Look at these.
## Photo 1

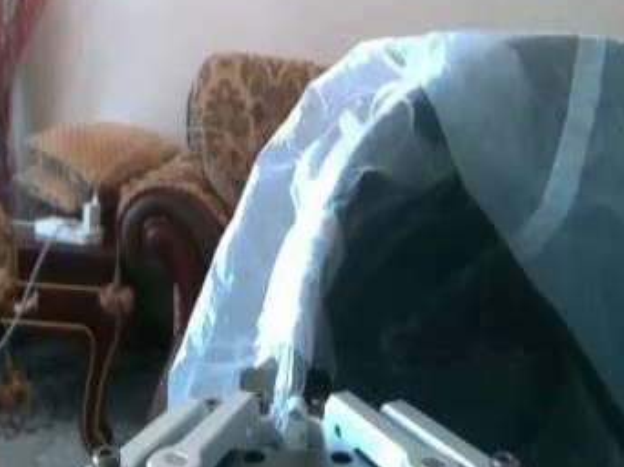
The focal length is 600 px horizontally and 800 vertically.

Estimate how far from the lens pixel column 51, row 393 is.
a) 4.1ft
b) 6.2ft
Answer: b)
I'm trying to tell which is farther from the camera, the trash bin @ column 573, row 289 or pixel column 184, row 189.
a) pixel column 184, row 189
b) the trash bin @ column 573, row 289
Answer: a)
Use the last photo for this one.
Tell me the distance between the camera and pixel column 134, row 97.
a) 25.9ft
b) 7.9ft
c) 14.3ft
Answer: b)
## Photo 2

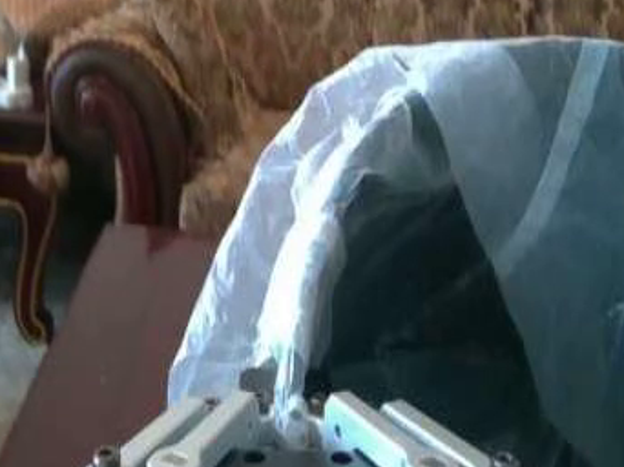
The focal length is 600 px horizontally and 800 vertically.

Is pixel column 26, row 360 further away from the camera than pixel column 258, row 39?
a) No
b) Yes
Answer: a)
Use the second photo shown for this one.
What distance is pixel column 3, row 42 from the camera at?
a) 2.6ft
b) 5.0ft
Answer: b)
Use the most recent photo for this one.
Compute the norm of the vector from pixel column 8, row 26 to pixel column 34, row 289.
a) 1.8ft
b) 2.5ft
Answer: a)
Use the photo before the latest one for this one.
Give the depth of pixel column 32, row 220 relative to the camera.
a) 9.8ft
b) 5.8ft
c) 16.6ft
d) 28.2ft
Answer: b)
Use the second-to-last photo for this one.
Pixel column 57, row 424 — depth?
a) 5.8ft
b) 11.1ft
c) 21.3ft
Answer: a)
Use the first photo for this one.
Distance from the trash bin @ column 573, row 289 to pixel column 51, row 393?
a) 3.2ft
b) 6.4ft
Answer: b)
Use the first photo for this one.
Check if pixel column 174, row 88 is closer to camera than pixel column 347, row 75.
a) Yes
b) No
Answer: b)
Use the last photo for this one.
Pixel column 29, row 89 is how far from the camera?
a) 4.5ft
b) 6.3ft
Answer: a)
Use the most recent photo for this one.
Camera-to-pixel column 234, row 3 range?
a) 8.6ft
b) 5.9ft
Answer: b)
